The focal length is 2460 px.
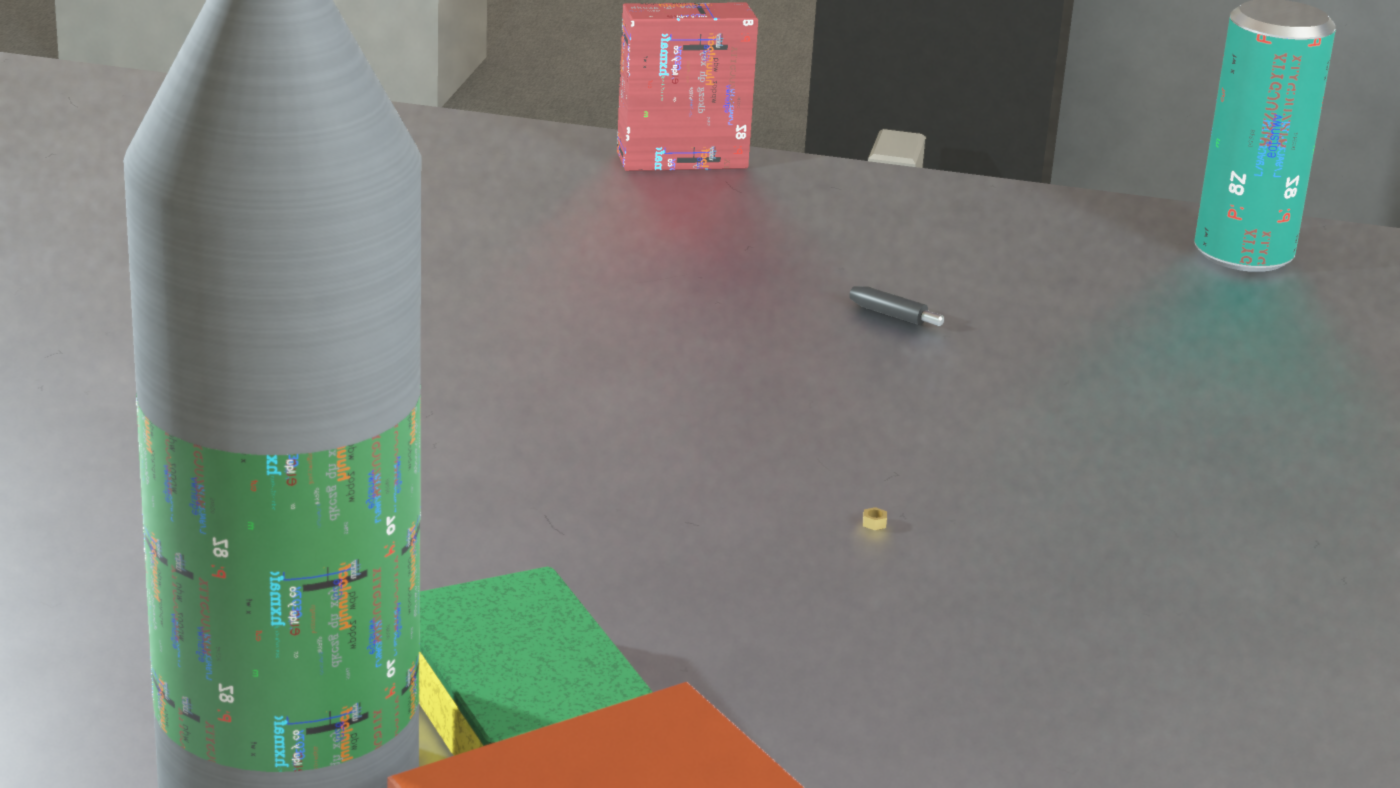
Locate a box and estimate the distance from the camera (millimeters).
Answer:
(686, 86), 1351 millimeters

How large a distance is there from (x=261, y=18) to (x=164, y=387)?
11.6 cm

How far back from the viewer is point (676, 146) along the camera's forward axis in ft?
4.482

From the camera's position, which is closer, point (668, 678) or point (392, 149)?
point (392, 149)

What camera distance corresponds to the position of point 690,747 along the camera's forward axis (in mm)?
757

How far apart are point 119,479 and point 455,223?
1.022 ft

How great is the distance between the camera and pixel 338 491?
74.6 cm

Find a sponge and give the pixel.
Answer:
[514, 659]

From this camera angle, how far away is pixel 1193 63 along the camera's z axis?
3315 millimetres

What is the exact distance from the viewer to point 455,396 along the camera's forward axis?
3.649ft

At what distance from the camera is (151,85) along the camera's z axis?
144.8 cm

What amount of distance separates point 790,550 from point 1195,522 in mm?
179

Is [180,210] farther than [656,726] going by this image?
No

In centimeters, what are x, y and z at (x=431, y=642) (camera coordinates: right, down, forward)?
(-9.6, 8.9, 87.6)

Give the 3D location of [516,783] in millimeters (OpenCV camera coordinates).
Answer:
(-55, 117, 736)

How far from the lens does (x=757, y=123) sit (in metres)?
4.020

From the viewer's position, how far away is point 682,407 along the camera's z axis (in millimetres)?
1115

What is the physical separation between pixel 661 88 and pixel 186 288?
66.3 cm

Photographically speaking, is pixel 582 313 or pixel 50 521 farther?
pixel 582 313
